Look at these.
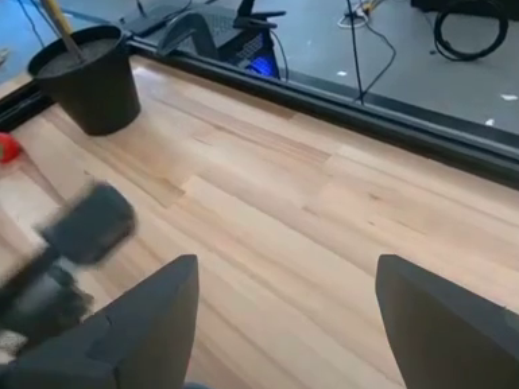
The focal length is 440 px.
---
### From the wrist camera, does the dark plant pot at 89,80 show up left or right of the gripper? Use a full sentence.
With the gripper as reference, the dark plant pot at 89,80 sits to the left.

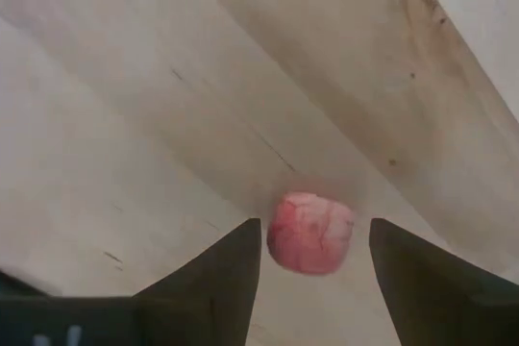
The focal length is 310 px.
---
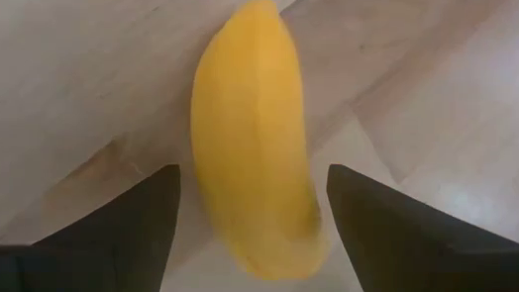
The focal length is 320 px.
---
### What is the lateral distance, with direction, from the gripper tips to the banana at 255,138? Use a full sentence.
The off-center distance of the banana at 255,138 from the gripper centerline is 3 millimeters to the left.

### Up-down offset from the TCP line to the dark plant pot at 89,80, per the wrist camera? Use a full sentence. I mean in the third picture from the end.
In the end effector frame, the vertical misalignment between the approach axis and the dark plant pot at 89,80 is 4 millimeters up.

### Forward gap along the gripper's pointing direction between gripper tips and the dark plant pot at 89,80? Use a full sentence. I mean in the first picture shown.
In the gripper's forward direction, the gap from the tips to the dark plant pot at 89,80 measures 401 millimeters.

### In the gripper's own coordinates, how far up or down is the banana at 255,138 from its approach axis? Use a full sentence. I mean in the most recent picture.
The vertical component of the banana at 255,138's offset from the gripper axis, in the wrist image, is 22 millimeters up.

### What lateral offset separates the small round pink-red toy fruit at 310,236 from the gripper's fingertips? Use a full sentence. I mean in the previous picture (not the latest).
To line the gripper up with the small round pink-red toy fruit at 310,236, it needs to move 4 millimeters to the left.

